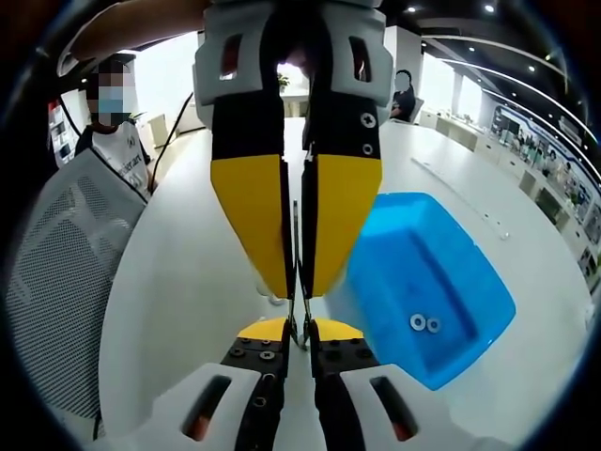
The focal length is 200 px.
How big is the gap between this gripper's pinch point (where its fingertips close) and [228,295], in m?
0.077

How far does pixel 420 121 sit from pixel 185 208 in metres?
3.487

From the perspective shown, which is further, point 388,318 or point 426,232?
point 426,232

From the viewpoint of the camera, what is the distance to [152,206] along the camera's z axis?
264 mm

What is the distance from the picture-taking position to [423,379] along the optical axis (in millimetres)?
96

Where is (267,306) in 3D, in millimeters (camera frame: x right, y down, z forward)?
(-29, 64, 155)

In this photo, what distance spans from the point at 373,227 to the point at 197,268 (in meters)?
0.188

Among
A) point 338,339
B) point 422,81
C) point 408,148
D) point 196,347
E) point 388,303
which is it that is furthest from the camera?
point 422,81

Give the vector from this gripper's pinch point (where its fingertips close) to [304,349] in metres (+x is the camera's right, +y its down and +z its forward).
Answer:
(-0.002, 0.027, 0.003)

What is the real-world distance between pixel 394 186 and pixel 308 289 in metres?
0.300

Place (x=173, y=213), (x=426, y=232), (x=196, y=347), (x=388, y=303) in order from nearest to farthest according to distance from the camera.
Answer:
(x=196, y=347) < (x=388, y=303) < (x=426, y=232) < (x=173, y=213)

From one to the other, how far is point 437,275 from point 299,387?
0.554ft

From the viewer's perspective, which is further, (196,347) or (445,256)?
(445,256)

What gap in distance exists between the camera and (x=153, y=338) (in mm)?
118

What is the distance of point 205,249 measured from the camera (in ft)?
0.654

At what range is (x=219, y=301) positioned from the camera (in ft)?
0.510

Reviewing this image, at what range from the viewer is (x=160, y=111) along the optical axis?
2.830 metres

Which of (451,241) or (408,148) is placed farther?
(408,148)

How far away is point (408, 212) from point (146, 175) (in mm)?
942

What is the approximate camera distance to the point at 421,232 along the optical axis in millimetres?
206

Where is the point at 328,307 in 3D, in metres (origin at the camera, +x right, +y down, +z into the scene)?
(0.021, 0.065, 0.155)

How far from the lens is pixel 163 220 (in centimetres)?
23.6

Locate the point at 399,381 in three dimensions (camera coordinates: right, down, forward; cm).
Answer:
(3.4, 5.2, 4.8)

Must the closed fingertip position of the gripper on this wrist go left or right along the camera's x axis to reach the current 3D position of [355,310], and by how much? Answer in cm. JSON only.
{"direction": "right", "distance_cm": 4.0}

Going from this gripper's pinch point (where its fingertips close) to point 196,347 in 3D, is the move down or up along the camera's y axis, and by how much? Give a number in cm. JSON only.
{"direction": "down", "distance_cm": 3.2}

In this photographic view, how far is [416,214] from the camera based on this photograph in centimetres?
20.5

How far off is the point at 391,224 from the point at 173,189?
1.161 feet
